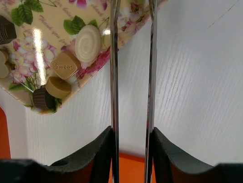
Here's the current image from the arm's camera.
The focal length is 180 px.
the chocolate at (89,43) len	3.7 centimetres
the chocolate at (89,43) width	2.6 centimetres
